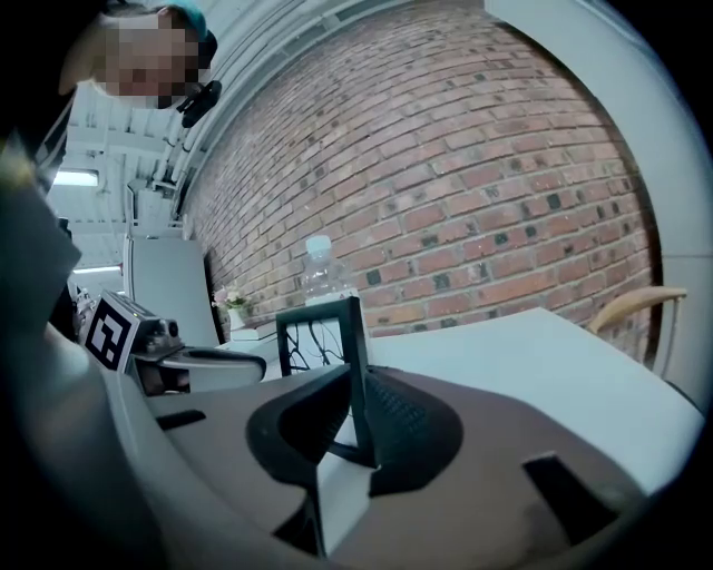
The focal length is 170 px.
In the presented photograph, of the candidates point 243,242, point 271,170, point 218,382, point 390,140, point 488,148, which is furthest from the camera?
point 243,242

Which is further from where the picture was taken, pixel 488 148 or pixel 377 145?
pixel 377 145

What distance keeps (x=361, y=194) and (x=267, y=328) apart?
567 millimetres

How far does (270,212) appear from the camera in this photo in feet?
2.218

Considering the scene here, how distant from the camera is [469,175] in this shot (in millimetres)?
344

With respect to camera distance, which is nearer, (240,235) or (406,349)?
(406,349)

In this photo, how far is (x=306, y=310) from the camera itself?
0.164m

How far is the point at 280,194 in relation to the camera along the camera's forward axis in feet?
2.100

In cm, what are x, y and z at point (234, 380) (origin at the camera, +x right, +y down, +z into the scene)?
(-12.0, 10.1, 13.1)

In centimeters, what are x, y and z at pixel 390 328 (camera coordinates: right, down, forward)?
(10.5, 14.5, 47.4)

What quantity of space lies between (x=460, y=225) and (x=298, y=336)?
1.417ft

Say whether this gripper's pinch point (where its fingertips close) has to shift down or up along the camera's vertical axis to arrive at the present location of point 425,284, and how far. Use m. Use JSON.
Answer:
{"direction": "up", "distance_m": 0.040}

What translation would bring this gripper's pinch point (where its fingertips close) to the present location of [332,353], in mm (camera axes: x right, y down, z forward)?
(-14, 16, 41)

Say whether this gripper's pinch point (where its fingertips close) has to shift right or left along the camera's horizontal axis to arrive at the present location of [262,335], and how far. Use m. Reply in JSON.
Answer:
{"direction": "left", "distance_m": 0.321}

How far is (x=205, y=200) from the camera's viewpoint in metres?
1.109

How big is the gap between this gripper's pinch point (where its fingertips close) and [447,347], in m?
0.280

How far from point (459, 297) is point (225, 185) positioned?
1.450 meters

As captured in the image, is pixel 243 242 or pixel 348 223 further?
pixel 243 242

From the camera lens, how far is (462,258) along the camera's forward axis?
376 millimetres

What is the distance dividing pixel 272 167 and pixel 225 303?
67.5cm

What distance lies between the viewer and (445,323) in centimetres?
40.5

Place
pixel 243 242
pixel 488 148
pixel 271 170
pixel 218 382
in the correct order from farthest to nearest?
pixel 243 242, pixel 271 170, pixel 488 148, pixel 218 382

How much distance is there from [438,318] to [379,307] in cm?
16.8

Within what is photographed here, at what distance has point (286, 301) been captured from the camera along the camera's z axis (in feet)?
2.171

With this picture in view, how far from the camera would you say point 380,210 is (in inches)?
18.09

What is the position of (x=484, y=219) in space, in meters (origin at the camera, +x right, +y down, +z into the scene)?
(0.321, -0.148, 0.343)

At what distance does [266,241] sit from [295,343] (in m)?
0.668
